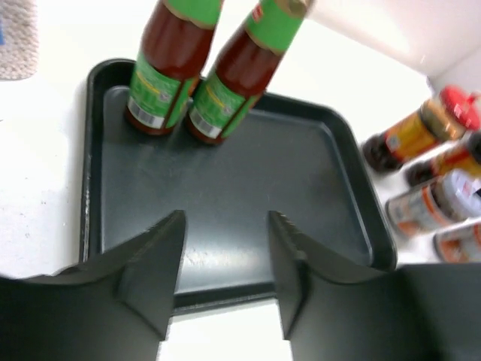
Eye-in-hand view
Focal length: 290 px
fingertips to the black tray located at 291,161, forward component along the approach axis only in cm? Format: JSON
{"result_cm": 17.5}
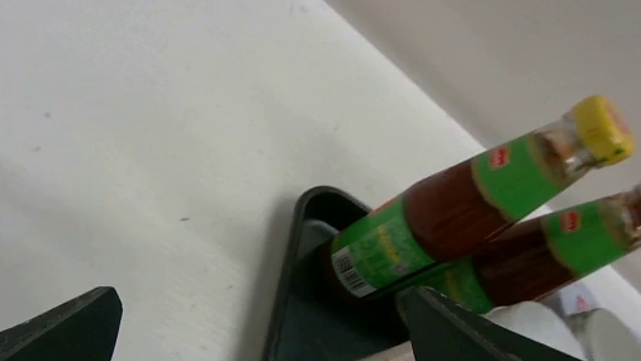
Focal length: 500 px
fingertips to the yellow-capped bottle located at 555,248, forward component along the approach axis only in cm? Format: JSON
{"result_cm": 9.0}
